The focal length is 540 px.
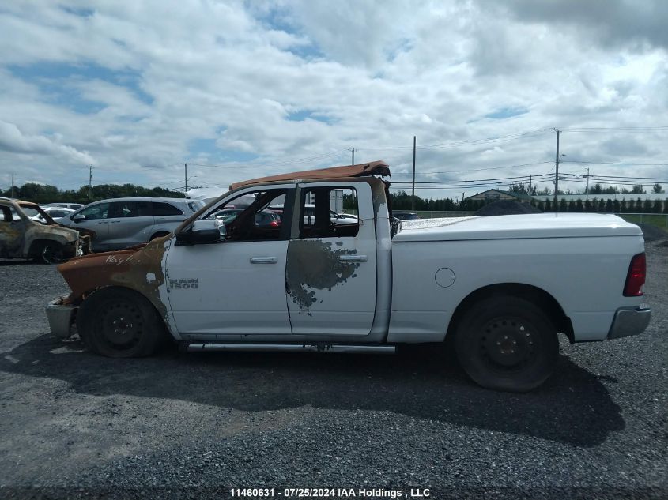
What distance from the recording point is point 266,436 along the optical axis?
12.3 ft

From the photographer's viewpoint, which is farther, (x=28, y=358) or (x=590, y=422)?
(x=28, y=358)

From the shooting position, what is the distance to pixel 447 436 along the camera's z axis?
3764mm

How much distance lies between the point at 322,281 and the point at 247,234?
0.99m

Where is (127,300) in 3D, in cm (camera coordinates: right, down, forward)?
(-201, 49, 531)

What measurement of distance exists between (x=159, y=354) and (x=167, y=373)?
1.92 ft

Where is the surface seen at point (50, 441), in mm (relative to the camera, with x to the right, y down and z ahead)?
(-1922, 1299, 3695)

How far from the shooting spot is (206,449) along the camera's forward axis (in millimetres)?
3580

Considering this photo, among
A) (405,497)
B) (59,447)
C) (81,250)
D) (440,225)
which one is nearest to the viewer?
(405,497)

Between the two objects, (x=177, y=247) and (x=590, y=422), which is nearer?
(x=590, y=422)

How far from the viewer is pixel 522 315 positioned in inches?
177

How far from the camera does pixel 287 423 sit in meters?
3.96

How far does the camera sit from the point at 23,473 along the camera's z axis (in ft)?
10.7

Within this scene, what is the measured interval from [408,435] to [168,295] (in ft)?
8.59

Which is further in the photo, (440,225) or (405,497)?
(440,225)

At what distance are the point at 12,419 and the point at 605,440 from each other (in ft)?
14.0

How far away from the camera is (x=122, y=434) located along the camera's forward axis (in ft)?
12.5

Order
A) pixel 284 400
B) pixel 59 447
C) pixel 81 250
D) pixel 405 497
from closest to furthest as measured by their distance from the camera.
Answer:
pixel 405 497 < pixel 59 447 < pixel 284 400 < pixel 81 250

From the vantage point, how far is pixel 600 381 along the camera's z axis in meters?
4.93

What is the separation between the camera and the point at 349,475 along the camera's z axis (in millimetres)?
3246

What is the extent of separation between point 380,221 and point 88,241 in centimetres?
958

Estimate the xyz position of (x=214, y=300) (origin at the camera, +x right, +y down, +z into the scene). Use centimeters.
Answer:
(-110, 47, 502)

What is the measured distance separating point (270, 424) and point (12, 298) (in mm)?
6850
